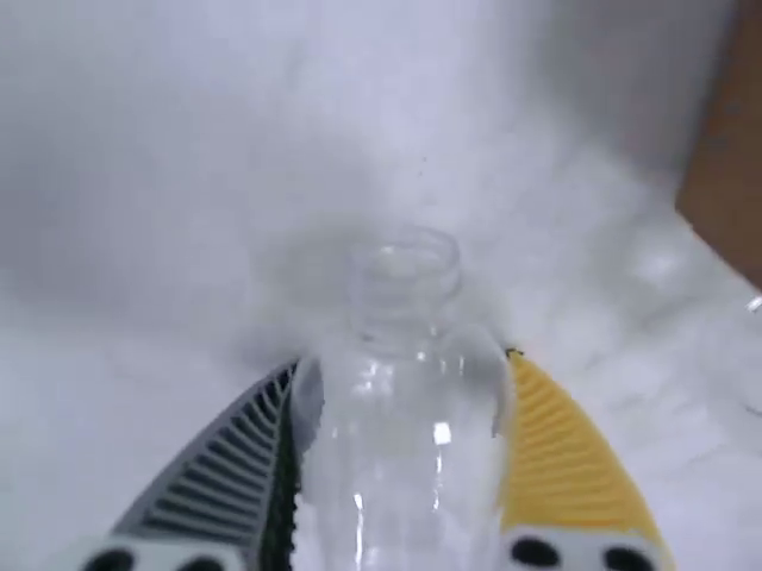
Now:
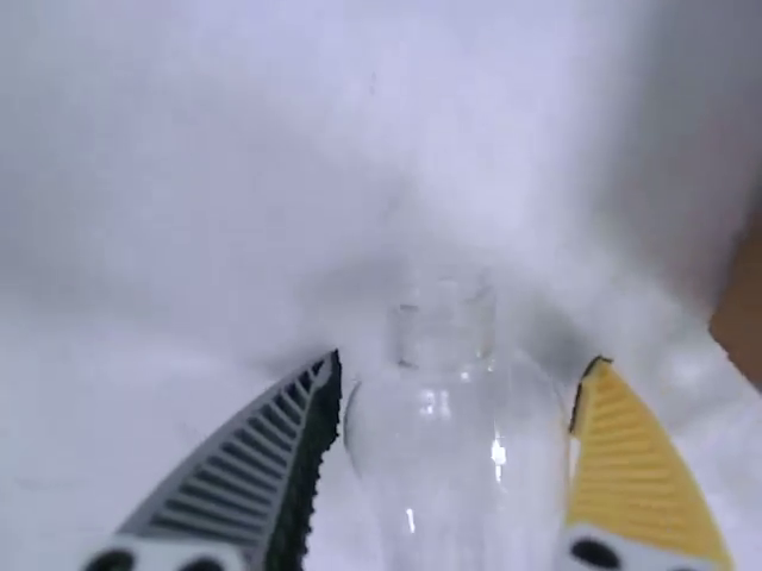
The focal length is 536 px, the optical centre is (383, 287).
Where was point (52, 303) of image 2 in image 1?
out of view
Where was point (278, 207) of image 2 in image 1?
[177, 111]
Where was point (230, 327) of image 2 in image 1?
[149, 254]
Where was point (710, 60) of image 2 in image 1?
out of view
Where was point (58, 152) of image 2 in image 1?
out of view
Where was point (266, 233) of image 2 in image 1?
[169, 143]
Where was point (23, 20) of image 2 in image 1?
out of view
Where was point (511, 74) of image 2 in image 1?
out of view
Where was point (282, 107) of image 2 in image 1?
out of view
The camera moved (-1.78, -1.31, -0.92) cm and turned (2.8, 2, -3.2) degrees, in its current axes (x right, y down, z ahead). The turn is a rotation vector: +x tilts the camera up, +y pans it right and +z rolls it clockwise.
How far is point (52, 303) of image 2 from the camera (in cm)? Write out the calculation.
In image 1: out of view, so can't triangulate
Depth ≈ 11.6 cm
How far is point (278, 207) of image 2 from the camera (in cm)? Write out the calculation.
In image 1: (177, 111)
Lens distortion: small
Without the rotation = (177, 111) rotated by (-2.8, -2, 3.2) degrees = (168, 126)
Shift in x = 168 - 278 = -110 px
Pixels from centre = 168 - 383 = -215 px
Depth = (focal length * move right - pixels from centre * move ahead) / shift = (536 * (-1.78) - (-215) * (-0.92)) / (-110) = (-954.08 - 197.8) / (-110) = -1151.88 / (-110) = 10.5 cm
